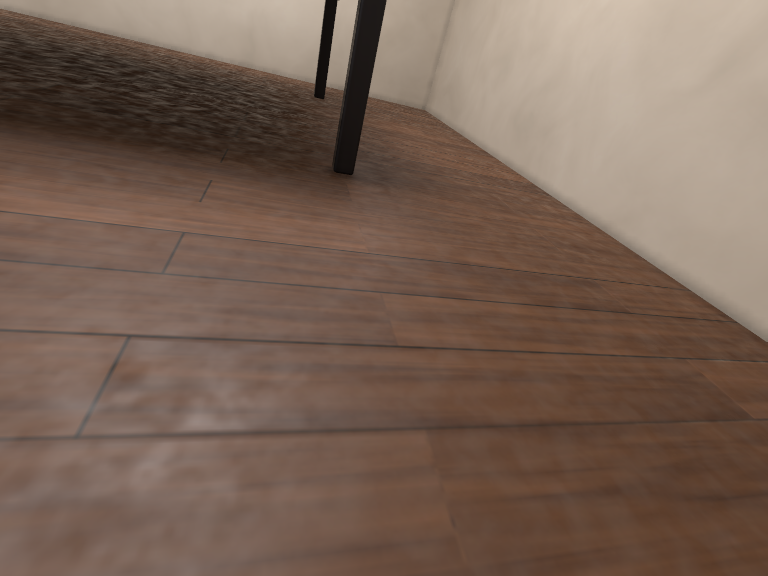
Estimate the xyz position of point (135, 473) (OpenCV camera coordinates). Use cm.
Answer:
(-23.5, 17.6, 35.4)

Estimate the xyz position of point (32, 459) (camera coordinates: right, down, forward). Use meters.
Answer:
(-0.323, 0.158, 0.344)

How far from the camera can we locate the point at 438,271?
2.759ft

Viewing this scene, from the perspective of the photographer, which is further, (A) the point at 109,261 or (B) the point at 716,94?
(B) the point at 716,94

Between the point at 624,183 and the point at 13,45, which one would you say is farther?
the point at 13,45

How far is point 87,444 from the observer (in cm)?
36.6

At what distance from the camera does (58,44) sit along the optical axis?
1.965 metres

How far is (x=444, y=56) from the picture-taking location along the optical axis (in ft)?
10.103

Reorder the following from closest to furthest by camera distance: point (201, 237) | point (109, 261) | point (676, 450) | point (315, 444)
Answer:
point (315, 444) < point (676, 450) < point (109, 261) < point (201, 237)

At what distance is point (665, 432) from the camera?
575 millimetres

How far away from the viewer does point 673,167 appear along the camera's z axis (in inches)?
47.33

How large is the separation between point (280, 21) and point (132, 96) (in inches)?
74.28

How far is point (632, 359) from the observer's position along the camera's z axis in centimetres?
72.6

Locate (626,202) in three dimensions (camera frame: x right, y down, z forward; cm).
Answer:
(87.7, -30.9, 135.4)

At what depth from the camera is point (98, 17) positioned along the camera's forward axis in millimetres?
2630

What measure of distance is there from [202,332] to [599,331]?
2.475ft

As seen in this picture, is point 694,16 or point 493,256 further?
point 694,16

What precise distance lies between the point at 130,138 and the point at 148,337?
875 millimetres

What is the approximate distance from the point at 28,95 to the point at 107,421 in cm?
137.1

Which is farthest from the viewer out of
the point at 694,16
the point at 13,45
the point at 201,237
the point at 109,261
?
the point at 13,45

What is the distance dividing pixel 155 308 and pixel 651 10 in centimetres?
180.6

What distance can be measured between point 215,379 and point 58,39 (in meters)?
2.724

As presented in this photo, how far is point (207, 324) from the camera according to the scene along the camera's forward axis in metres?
0.537
